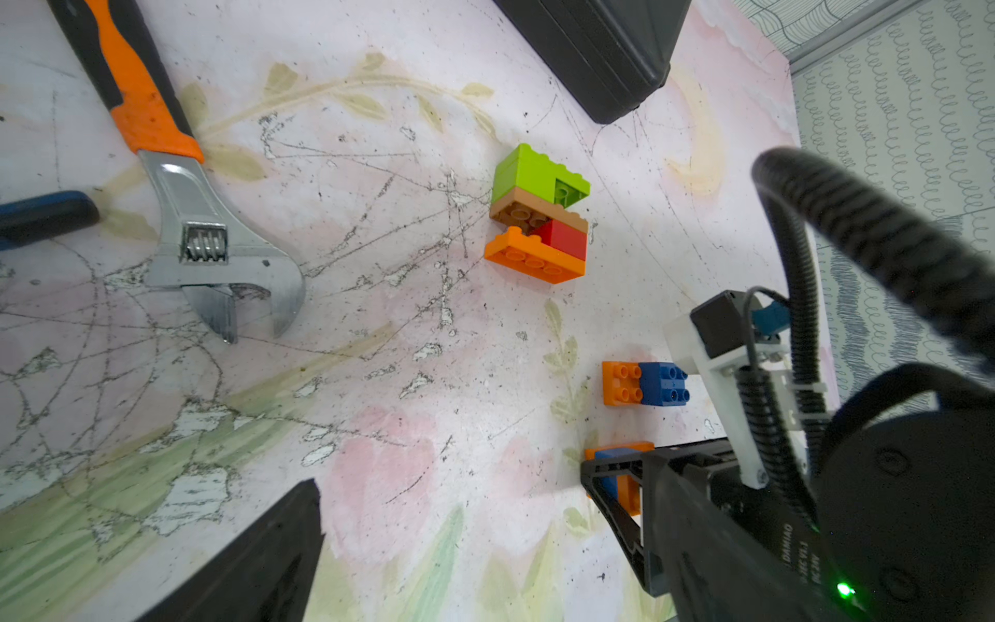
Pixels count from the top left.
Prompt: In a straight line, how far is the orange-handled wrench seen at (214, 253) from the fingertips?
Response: 0.151 meters.

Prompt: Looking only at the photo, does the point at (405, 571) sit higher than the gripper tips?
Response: No.

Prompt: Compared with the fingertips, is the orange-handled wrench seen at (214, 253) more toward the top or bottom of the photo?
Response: Top.

